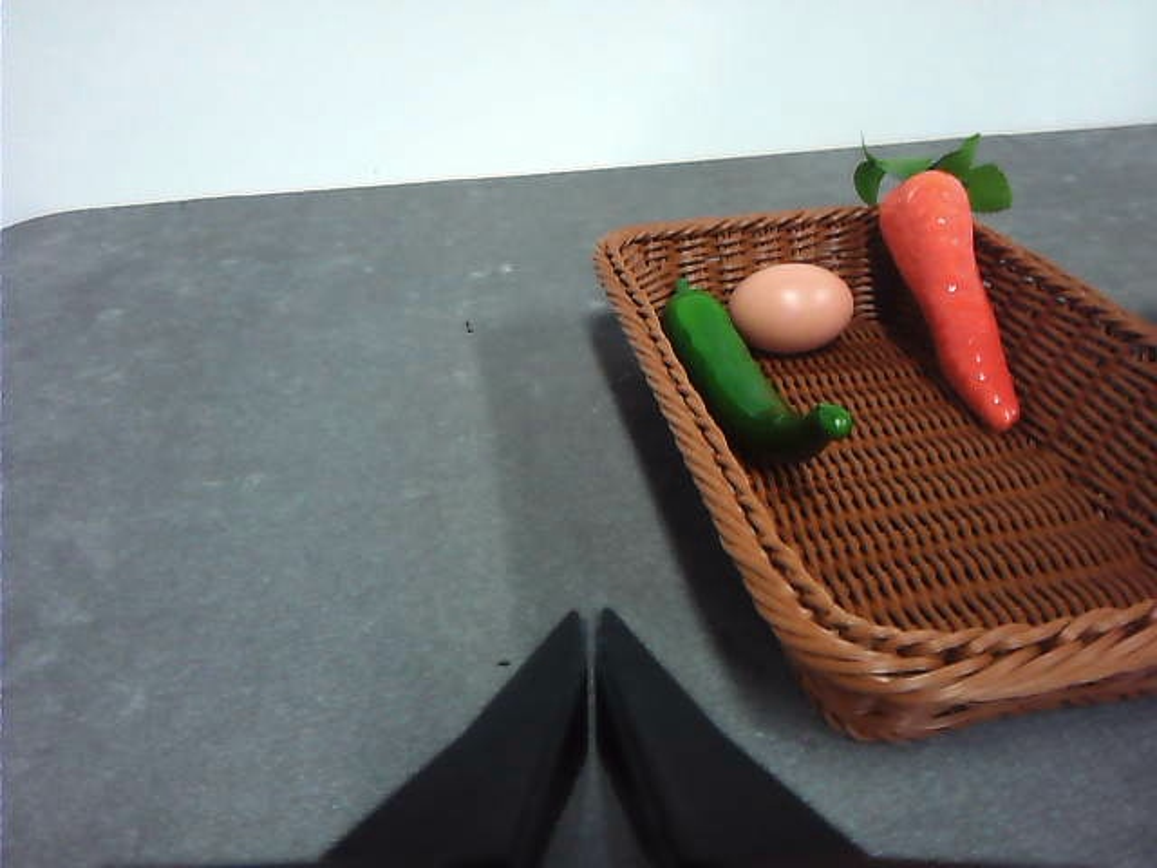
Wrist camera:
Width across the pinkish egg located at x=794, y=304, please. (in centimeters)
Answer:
roughly 5.9 cm
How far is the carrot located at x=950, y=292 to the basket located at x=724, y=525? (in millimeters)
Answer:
~209 mm
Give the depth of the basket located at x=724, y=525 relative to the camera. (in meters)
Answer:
I'd estimate 0.228 m.
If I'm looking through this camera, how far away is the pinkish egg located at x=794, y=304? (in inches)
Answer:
About 15.2 in.
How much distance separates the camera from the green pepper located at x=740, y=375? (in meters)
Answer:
Close to 0.341 m.
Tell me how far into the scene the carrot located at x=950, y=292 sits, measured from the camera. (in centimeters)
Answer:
37.0 cm, roughly.
